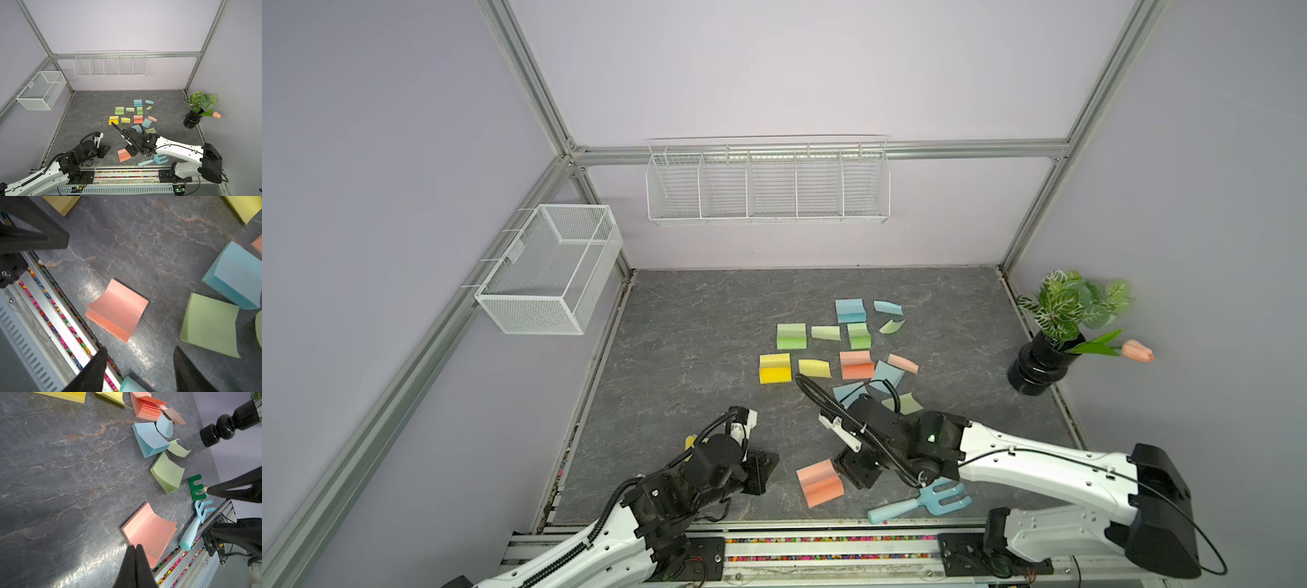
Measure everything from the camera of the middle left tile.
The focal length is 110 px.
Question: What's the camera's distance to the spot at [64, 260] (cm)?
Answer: 22.6 centimeters

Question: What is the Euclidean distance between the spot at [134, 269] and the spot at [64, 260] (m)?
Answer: 0.140 meters

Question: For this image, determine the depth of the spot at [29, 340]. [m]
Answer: 0.236 meters

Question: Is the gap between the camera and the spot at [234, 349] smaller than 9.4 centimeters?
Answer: No

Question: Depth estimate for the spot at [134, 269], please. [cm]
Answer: 20.5 centimeters

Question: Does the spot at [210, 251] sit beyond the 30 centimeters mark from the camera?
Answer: No

